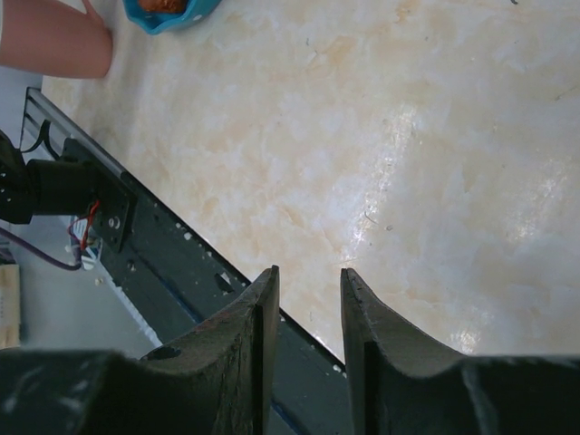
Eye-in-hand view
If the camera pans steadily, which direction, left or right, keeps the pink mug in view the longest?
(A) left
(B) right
A

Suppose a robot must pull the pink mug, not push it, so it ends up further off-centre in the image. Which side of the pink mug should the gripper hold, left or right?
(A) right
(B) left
B

